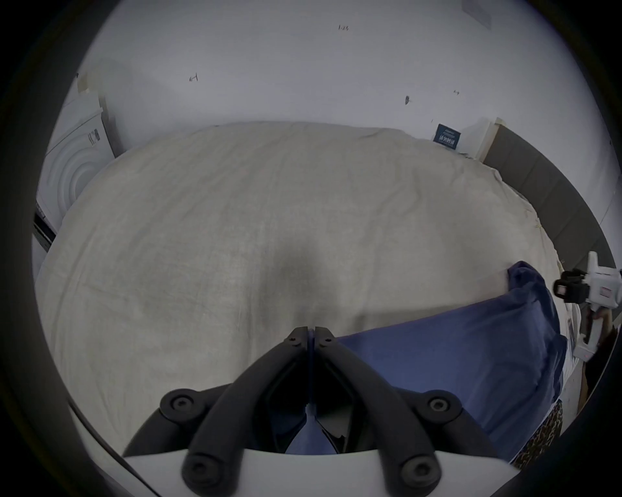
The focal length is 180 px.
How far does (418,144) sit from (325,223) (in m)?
0.669

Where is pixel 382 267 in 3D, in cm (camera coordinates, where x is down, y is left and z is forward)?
(2.3, -9.1, 22.2)

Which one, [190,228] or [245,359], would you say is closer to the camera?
[245,359]

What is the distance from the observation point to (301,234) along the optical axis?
0.800ft

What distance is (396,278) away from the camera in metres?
0.215

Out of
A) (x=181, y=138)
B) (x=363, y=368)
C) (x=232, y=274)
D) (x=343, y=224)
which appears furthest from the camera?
(x=181, y=138)

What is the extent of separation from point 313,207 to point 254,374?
24.7 centimetres

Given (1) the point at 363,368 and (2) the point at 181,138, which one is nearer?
(1) the point at 363,368

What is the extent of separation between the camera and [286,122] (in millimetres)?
622

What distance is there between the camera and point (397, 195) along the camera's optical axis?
32.4 centimetres

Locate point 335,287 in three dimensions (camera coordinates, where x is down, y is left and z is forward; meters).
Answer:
(0.043, -0.027, 0.202)

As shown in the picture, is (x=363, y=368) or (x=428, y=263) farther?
(x=428, y=263)

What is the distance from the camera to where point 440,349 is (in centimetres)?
14.9

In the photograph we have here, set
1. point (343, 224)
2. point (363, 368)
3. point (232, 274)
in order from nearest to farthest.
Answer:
1. point (363, 368)
2. point (232, 274)
3. point (343, 224)

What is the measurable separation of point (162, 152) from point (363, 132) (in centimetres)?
74.3

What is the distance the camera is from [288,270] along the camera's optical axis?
210mm

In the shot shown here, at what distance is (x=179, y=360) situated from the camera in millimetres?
135

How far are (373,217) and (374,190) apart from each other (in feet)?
0.266

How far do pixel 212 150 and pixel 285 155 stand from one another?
8.86 inches

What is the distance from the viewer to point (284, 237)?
0.239m

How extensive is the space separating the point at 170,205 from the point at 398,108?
954mm

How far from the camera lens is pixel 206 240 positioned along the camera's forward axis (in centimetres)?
22.6

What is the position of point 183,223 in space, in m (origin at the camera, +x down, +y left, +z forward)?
(-0.041, 0.202, 0.243)
